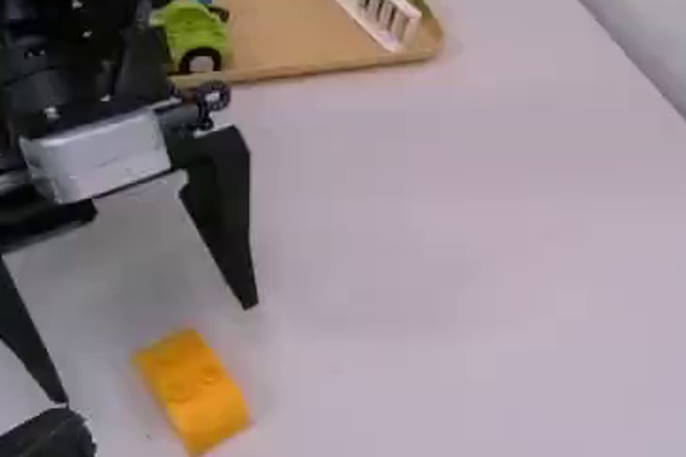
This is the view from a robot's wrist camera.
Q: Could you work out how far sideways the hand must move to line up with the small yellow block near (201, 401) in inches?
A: left: 4.4 in
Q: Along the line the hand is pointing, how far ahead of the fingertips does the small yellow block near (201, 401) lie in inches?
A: approximately 7.4 in
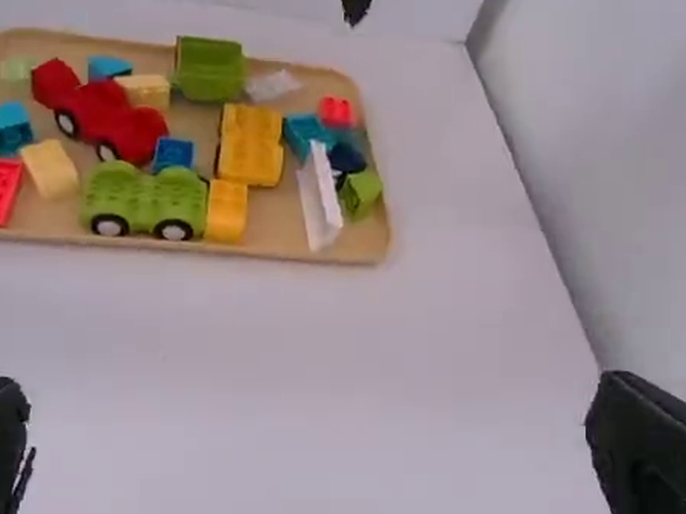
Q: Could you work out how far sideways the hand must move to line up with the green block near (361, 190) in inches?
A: right: 1.7 in
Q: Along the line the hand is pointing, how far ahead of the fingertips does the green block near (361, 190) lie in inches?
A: approximately 15.8 in
